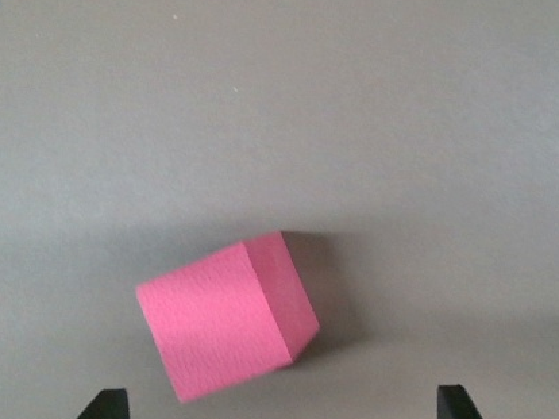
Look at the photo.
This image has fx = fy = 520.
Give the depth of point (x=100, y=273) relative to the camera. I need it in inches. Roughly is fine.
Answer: 13
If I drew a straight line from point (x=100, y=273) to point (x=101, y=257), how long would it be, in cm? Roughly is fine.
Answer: 1
